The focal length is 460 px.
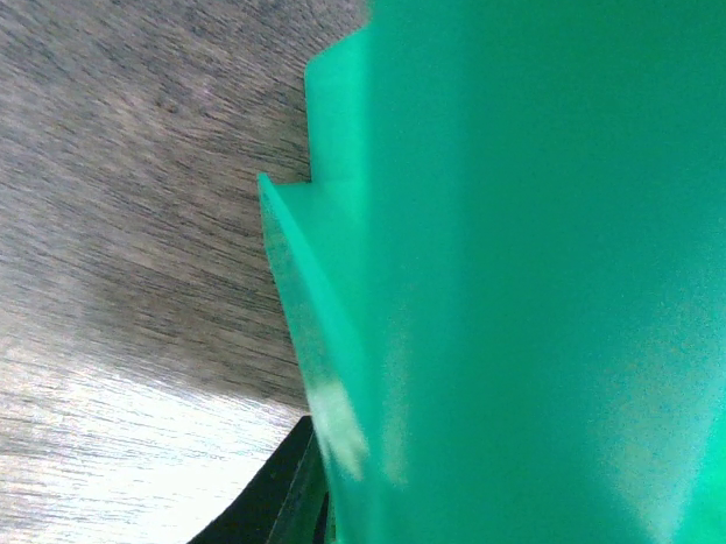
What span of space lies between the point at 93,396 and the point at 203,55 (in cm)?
6.7

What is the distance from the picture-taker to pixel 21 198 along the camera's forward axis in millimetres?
75

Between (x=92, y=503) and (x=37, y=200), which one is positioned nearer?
(x=37, y=200)

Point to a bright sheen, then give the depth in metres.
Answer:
(119,467), 0.096 metres

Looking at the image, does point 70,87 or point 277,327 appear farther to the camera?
point 277,327

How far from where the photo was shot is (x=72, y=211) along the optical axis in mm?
78

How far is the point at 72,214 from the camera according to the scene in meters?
0.078

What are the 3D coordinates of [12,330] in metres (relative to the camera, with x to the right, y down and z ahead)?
(-0.063, 0.010, 0.081)

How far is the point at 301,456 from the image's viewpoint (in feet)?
0.234

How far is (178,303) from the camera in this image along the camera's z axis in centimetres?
8.8

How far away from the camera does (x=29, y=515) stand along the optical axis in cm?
9.4

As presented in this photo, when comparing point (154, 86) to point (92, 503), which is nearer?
point (154, 86)

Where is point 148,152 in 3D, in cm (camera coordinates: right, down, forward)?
(-3.7, -2.0, 7.8)

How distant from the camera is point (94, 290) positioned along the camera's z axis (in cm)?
8.3

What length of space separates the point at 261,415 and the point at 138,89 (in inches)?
2.71

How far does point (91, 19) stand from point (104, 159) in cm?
2.1

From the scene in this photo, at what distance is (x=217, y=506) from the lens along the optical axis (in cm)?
10.6
